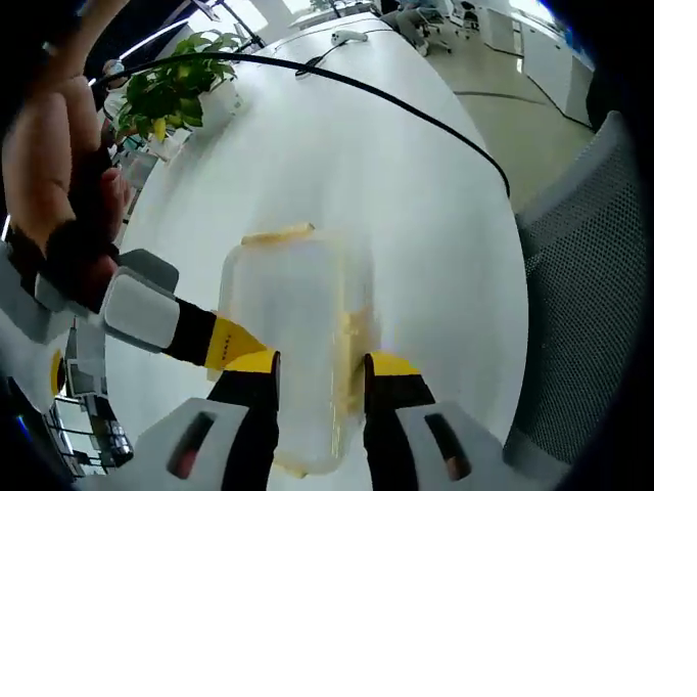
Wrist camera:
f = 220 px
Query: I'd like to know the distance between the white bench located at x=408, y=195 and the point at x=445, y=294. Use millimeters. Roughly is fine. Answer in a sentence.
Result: Measured in 3D, the distance from the white bench located at x=408, y=195 to the point at x=445, y=294 is 104 mm.
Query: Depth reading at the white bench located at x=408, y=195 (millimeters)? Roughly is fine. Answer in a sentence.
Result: The distance from the camera to the white bench located at x=408, y=195 is 204 mm.
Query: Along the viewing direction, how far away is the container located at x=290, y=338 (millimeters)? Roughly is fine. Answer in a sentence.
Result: Relative to the camera, the container located at x=290, y=338 sits at a depth of 204 mm.
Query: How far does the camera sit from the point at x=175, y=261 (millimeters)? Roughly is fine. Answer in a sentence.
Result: The camera sees the point at x=175, y=261 at a depth of 347 mm.
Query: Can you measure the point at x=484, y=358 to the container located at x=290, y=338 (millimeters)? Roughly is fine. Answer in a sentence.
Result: distance from the point at x=484, y=358 to the container located at x=290, y=338 is roughly 184 mm
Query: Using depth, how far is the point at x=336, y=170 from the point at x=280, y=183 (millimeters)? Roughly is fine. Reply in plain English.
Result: Straight-line distance, the point at x=336, y=170 to the point at x=280, y=183: 82 mm.
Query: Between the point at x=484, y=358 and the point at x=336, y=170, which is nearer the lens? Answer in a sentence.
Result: Of the point at x=484, y=358 and the point at x=336, y=170, the one nearer the lens is the point at x=484, y=358.
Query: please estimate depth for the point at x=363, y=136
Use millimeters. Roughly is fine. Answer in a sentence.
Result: The z-distance from the camera to the point at x=363, y=136 is 257 mm.
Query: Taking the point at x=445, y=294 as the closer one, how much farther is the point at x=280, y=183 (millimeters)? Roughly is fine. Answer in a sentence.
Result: From the camera, the point at x=280, y=183 is more distant than the point at x=445, y=294 by 123 mm.
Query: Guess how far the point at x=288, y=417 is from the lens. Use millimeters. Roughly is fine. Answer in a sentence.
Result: In this image, the depth of the point at x=288, y=417 is roughly 174 mm.
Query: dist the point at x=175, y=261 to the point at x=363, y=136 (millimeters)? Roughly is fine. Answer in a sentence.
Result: The point at x=175, y=261 and the point at x=363, y=136 are 391 mm apart.
